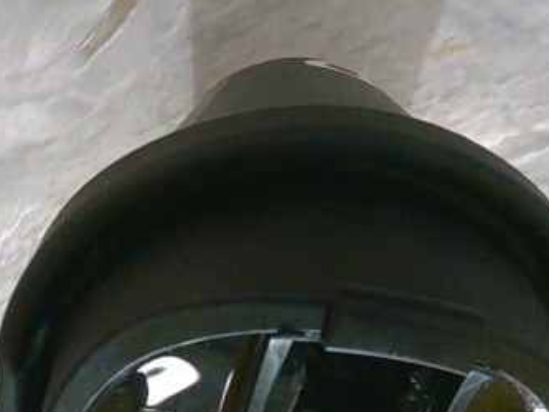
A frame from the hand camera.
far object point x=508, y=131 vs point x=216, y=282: point x=508, y=131
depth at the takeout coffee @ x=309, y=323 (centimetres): 6.9
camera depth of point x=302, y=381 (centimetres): 7.8
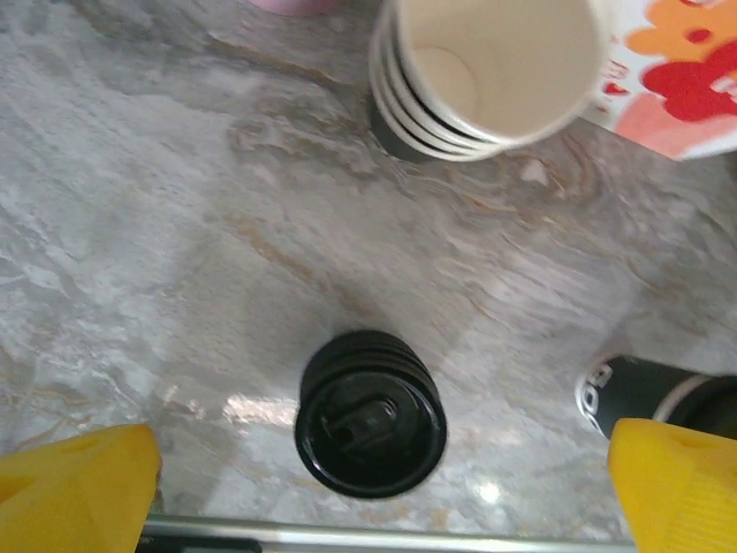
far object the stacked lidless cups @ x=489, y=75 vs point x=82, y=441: stacked lidless cups @ x=489, y=75
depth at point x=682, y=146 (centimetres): 33.5
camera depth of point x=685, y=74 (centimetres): 25.8
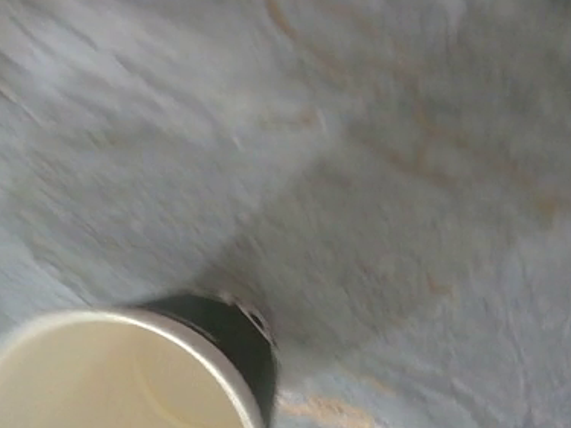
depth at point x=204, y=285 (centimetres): 25.4
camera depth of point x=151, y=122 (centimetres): 25.4
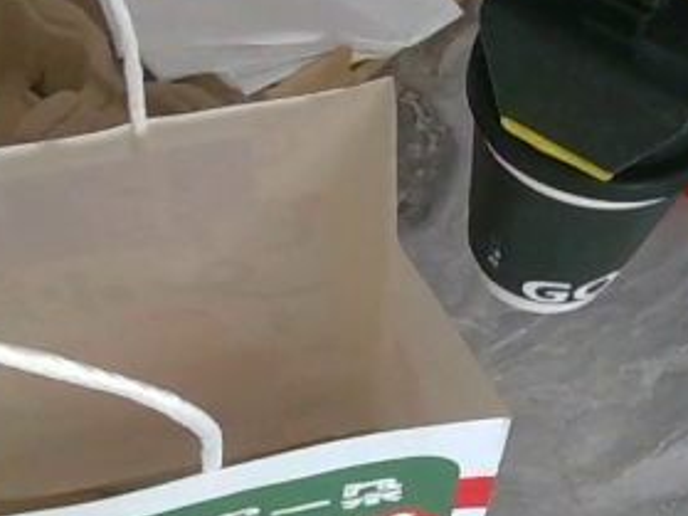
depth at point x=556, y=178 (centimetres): 30.8
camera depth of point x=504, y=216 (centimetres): 34.8
